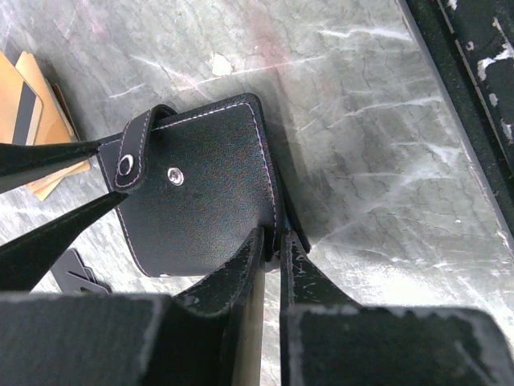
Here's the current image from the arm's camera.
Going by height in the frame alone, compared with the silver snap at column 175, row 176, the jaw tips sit lower.
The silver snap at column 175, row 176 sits 0.055 meters from the gripper's fingertips.
